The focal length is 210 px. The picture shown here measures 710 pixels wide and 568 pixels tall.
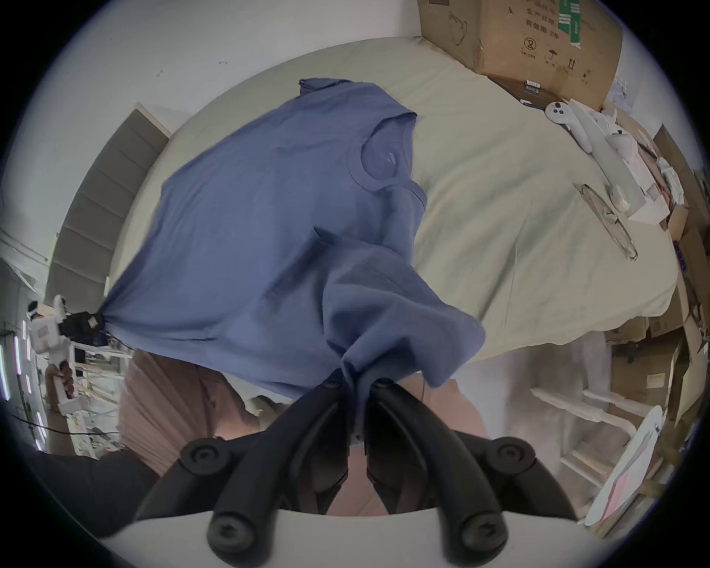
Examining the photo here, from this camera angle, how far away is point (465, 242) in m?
0.20

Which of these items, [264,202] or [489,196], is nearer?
[489,196]

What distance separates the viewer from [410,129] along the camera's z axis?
24.6 cm

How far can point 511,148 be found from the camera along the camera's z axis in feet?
0.69

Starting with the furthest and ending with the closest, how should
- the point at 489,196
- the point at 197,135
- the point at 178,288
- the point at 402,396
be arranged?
the point at 197,135
the point at 178,288
the point at 489,196
the point at 402,396

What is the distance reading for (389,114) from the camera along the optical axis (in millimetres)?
247

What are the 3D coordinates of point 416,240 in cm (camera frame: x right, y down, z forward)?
(6.3, -4.5, 20.7)

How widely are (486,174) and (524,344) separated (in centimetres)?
20.6

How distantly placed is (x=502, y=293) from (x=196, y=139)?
0.91 metres

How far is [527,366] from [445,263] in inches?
25.03

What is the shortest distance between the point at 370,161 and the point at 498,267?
0.626ft

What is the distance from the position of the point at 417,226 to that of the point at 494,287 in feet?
0.33

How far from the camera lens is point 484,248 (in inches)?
7.42

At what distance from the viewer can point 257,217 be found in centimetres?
24.7

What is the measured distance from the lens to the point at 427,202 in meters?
0.21

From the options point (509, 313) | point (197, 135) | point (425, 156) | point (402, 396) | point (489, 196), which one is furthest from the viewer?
point (197, 135)

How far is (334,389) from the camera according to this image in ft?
0.28

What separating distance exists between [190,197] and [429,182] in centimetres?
42.7

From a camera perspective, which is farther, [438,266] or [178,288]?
[178,288]

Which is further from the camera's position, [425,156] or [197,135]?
[197,135]

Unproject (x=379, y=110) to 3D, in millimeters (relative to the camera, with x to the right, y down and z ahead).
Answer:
(38, -271, 254)

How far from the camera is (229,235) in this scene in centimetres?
25.6

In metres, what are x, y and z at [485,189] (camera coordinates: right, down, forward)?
(0.156, -0.113, 0.203)
